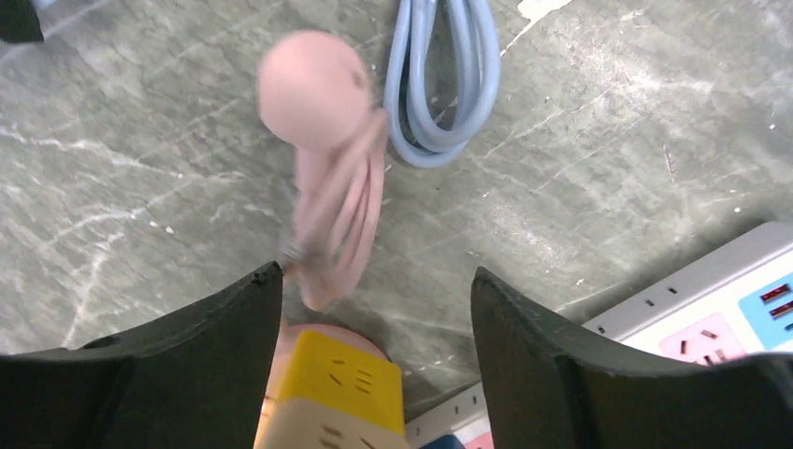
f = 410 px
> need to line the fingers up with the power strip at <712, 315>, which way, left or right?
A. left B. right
B
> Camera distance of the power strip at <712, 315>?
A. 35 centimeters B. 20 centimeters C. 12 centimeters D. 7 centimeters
B
